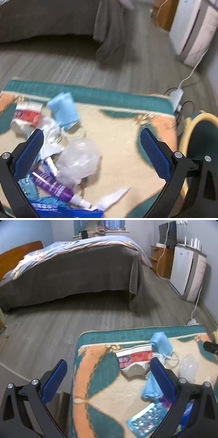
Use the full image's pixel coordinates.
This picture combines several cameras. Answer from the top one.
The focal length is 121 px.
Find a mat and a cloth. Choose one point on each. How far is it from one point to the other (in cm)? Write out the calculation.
Mat: at (113, 125), depth: about 25.3 cm
Cloth: at (64, 109), depth: about 24.4 cm
Difference in the image plane: about 10.9 cm
Depth difference = 25.3 - 24.4 = 0.9 cm
Distance = sqrt(difference in the image plane^2 + depth difference^2) = sqrt(10.9^2 + 0.9^2) = 10.9 cm
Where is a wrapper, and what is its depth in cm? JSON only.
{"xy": [27, 115], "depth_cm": 24.1}
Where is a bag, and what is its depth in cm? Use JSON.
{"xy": [80, 161], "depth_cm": 17.7}
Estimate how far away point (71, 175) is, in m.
0.167
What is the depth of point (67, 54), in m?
0.759
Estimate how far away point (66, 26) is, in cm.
62.1
